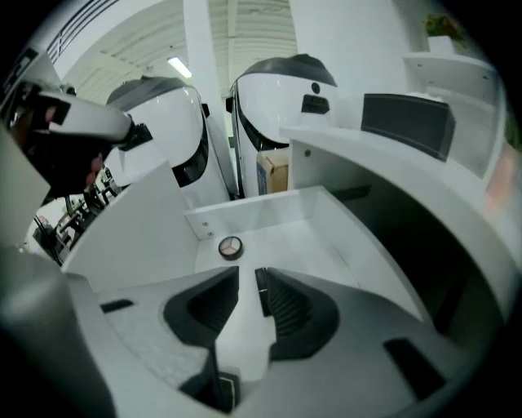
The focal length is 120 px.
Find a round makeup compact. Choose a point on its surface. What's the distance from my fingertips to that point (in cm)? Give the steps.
Where the fingertips would meet: pixel (248, 266), depth ≈ 10.7 cm
Round makeup compact: pixel (230, 248), depth ≈ 23.3 cm
Forward = object depth - fingertip depth = 23.3 - 10.7 = 12.6 cm
Right of the fingertips ≈ -4.4 cm
Down from the fingertips ≈ 2.6 cm
Total distance = sqrt(forward^2 + right^2 + down^2) = sqrt(12.6^2 + (-4.4)^2 + 2.6^2) = 13.6 cm
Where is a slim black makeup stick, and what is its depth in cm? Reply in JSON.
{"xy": [262, 293], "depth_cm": 15.9}
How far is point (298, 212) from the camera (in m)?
0.269
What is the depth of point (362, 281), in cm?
14.2
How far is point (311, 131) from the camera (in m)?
0.111
